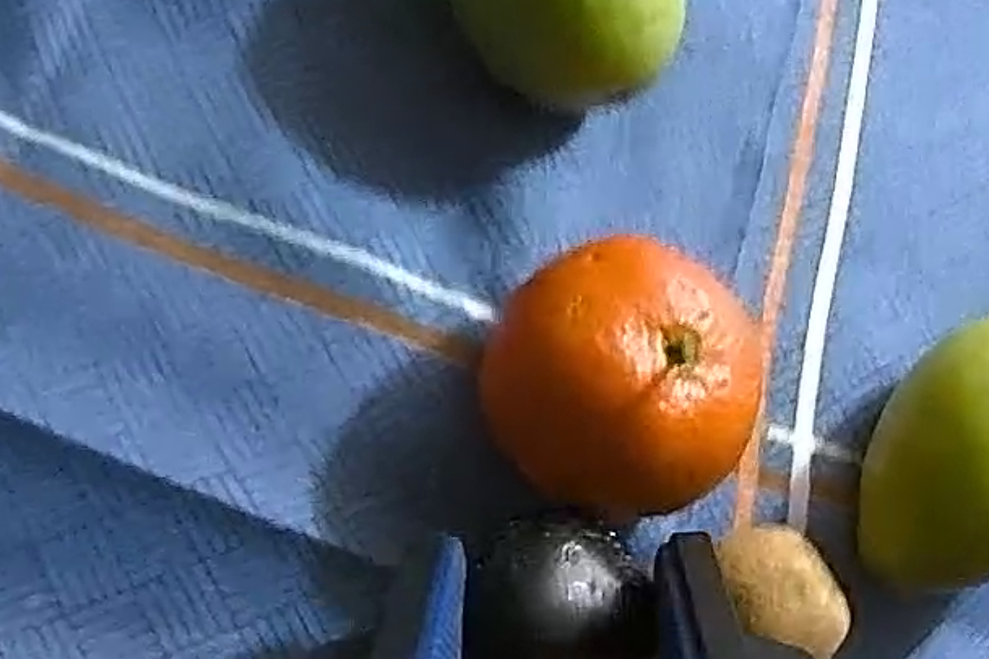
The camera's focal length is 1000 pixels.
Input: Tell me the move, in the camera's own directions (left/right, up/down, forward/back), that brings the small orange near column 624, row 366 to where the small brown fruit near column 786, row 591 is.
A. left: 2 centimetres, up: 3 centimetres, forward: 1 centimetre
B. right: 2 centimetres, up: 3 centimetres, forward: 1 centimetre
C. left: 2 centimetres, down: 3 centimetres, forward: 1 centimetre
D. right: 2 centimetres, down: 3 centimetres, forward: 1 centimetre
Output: D. right: 2 centimetres, down: 3 centimetres, forward: 1 centimetre
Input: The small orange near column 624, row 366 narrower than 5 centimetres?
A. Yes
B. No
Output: A. Yes
